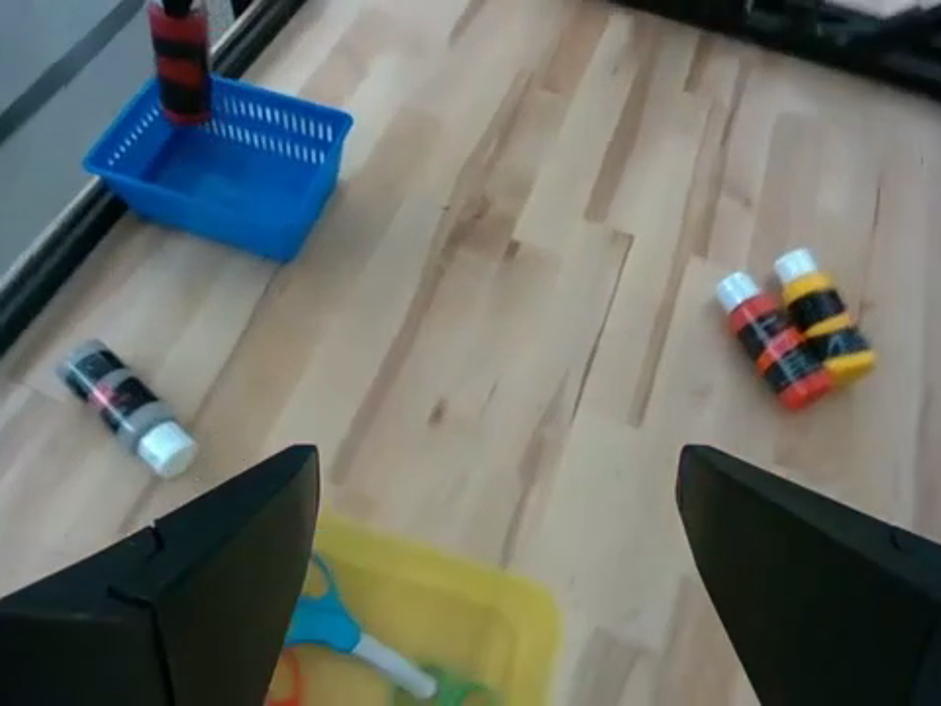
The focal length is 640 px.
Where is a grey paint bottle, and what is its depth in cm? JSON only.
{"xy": [95, 373], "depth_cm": 37.7}
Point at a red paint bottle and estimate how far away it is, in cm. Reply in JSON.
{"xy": [791, 371], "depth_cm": 41.3}
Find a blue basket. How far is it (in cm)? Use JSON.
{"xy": [230, 179], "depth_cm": 49.0}
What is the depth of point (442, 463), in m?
0.399
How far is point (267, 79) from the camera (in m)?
0.548
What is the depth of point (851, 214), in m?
0.514
